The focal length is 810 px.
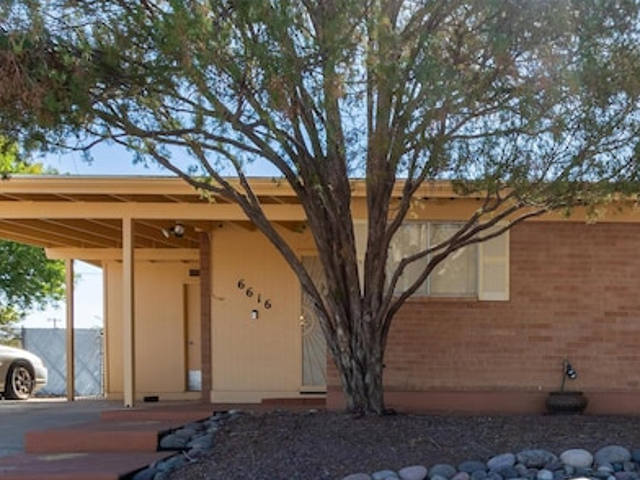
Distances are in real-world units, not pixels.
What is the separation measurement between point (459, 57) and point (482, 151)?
1.09m

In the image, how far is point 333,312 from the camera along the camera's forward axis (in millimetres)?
8477

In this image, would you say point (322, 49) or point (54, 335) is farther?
point (54, 335)

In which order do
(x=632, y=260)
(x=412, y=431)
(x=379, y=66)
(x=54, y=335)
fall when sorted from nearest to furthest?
(x=379, y=66), (x=412, y=431), (x=632, y=260), (x=54, y=335)

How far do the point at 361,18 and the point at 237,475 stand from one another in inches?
155

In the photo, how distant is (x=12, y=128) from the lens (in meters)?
7.35

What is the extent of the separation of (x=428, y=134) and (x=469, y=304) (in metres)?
3.61

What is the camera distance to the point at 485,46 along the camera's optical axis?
7.10 metres

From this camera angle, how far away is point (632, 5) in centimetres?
722

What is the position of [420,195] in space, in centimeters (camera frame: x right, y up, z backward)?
(124, 56, -991)

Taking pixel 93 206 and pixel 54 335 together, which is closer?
pixel 93 206

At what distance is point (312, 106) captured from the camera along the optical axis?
7140 millimetres

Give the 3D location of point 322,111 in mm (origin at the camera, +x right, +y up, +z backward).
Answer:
(26, 1121, -7074)

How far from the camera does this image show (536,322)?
10271mm

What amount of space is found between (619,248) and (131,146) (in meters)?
6.18

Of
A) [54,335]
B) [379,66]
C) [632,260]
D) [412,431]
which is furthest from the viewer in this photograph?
[54,335]

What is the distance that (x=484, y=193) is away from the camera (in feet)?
28.2

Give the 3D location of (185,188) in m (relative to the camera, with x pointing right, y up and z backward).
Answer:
(-1.68, 0.65, -10.31)

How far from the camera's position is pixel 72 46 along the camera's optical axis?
7.15 m

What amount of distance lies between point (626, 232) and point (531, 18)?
438cm

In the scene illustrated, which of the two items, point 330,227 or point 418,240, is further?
point 418,240

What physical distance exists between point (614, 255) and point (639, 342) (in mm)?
1176

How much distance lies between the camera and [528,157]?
780 centimetres
